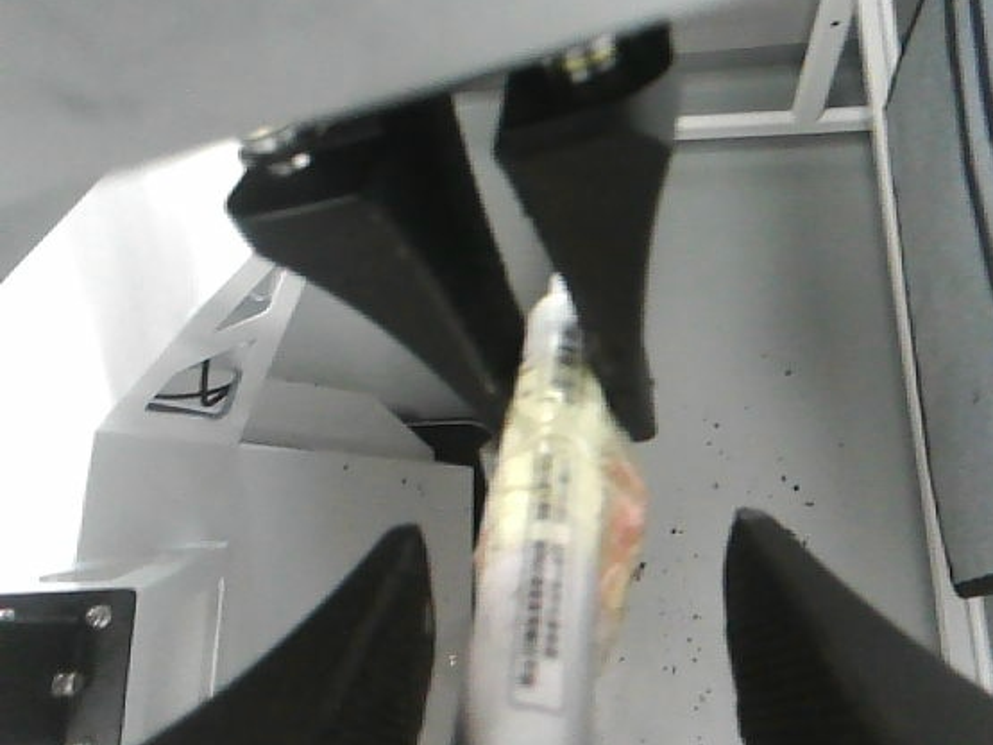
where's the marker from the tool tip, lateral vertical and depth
left: 0.5 centimetres, then up: 1.2 centimetres, then back: 0.9 centimetres

